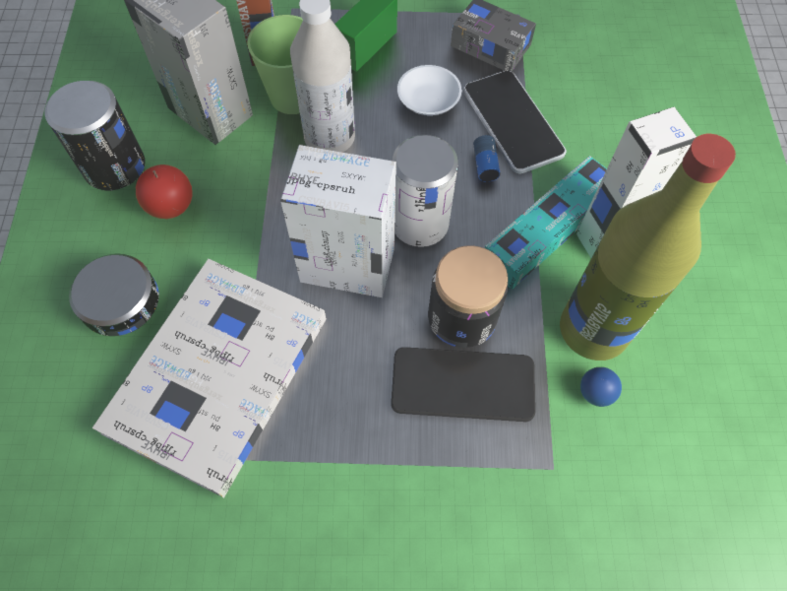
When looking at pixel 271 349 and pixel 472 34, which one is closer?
pixel 271 349

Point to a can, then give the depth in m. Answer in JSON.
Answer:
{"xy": [95, 134], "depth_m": 0.732}

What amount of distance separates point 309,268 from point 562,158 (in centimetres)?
34.3

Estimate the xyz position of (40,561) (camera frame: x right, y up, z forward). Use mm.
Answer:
(-324, -244, 636)

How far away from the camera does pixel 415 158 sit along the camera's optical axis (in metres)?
0.693

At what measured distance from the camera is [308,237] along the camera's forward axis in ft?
2.210

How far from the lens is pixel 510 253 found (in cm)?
74.1

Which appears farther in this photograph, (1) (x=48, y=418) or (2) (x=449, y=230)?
(2) (x=449, y=230)

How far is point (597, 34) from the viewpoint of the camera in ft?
3.082

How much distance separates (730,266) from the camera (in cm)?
78.1

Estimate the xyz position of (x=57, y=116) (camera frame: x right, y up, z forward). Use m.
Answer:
(-0.353, 0.188, 0.728)

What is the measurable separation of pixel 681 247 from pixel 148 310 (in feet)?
1.715

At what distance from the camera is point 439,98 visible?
0.881m

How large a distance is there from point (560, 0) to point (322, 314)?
584 mm

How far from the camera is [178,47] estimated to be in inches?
28.16

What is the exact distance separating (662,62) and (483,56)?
0.239 m

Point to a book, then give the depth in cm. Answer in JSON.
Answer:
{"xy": [212, 376], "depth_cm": 69.2}

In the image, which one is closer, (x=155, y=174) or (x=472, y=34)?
(x=155, y=174)

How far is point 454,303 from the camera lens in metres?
0.652
